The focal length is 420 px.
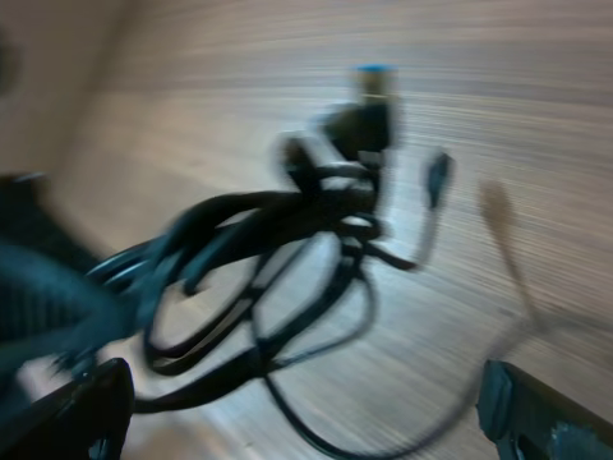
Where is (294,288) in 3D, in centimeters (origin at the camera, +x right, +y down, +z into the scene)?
(-1.2, 5.8, 41.3)

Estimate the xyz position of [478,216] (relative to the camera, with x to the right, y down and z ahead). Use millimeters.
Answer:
(136, -11, 324)

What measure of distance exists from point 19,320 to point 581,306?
0.31m

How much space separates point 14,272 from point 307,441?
0.30 metres

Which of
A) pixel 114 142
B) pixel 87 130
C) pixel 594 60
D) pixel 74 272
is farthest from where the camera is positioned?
pixel 87 130

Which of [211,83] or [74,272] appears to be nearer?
[74,272]

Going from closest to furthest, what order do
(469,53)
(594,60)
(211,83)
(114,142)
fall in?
(594,60), (469,53), (211,83), (114,142)

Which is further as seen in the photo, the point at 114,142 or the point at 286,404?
the point at 114,142

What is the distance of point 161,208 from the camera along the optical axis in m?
0.59

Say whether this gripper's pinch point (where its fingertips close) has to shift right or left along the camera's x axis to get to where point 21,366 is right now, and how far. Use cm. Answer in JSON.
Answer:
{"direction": "left", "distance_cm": 10.0}

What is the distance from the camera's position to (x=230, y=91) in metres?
0.56

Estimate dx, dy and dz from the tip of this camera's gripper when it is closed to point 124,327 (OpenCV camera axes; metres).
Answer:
(-0.063, -0.002, 0.045)

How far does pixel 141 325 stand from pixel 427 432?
24.8 cm

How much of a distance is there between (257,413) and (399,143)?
291 millimetres

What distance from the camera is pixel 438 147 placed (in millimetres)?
359

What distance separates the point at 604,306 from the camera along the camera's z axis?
0.26 m

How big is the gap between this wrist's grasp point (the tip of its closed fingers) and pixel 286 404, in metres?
0.32

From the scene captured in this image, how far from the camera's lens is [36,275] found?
136 millimetres

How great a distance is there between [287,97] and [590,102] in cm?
30.7

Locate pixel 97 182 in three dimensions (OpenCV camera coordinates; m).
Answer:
(-0.365, -0.084, 0.727)

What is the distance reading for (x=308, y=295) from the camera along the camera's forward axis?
0.40m

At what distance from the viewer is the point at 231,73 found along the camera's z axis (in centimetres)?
57.1

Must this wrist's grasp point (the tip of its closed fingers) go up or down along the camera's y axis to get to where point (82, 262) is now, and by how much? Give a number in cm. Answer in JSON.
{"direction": "up", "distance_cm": 2.3}

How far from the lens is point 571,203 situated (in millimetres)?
288

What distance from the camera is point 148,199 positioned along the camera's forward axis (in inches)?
24.13

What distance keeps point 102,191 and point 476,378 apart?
650mm
